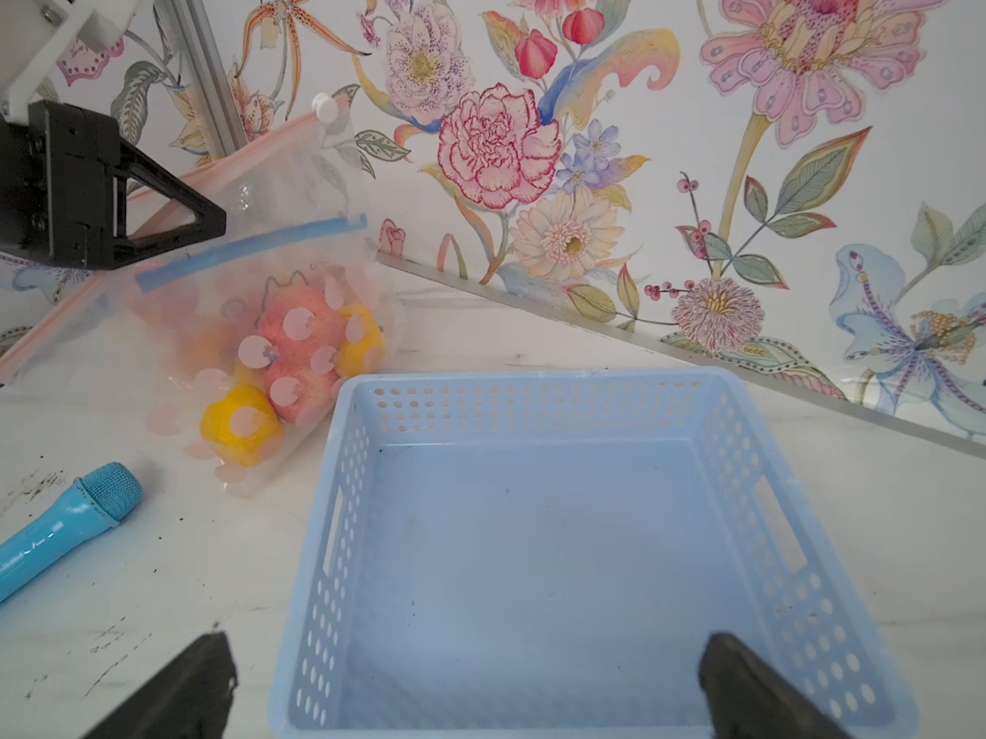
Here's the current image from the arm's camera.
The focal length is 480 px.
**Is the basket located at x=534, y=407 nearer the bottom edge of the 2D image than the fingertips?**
no

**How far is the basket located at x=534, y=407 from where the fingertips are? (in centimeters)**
35.2

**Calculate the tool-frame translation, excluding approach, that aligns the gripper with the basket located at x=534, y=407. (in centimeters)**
right: 6.4; down: 12.0

